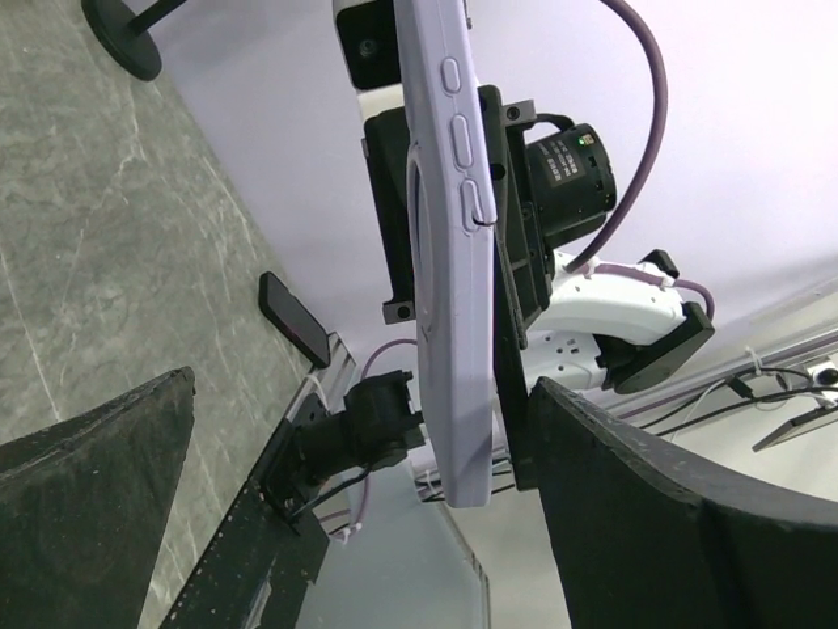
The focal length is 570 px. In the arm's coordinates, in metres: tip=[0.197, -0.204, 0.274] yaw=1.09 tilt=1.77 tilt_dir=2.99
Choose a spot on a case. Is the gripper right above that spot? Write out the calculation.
Case: at (456, 302)
Where the gripper would land: (359, 384)
Error right in the image ~ -0.008 m, after correcting for the viewing angle (in raw pixels, the point is right of the landing spot)
Error up in the image ~ 0.000 m
Image right, in the arm's axes = (cos(yaw), sin(yaw)) = (cos(1.09), sin(1.09)) = (0.462, 0.887)
Image up, in the arm's axes = (-sin(yaw), cos(yaw)) = (-0.887, 0.462)
Move = error right * image right + error up * image up = -0.008 * (0.462, 0.887) + 0.000 * (-0.887, 0.462) = (-0.004, -0.007) m
Target = tip + move = (0.197, -0.204) + (-0.004, -0.007) = (0.193, -0.211) m
Length of the move = sqrt((-0.004)**2 + (-0.007)**2) = 0.008 m
Lined up (within 0.02 m)? 0.008 < 0.02, so yes
